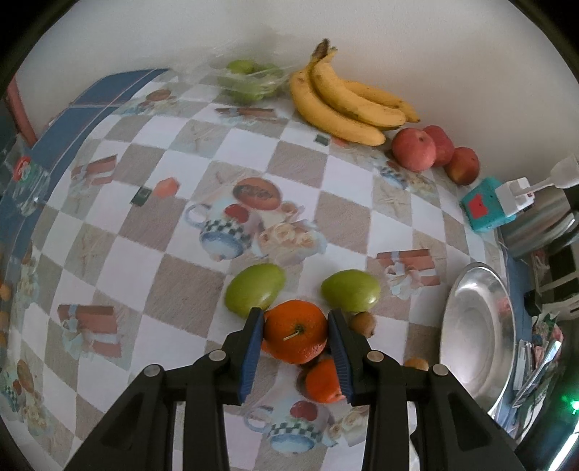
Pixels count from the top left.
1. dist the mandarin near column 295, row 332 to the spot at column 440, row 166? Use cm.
40.2 cm
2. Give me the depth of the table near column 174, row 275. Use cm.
18.0 cm
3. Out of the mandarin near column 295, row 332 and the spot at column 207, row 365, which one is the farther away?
the mandarin near column 295, row 332
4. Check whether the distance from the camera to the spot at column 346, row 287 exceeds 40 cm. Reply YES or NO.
NO
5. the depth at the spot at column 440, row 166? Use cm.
32.2 cm
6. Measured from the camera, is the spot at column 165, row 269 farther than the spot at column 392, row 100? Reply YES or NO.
NO
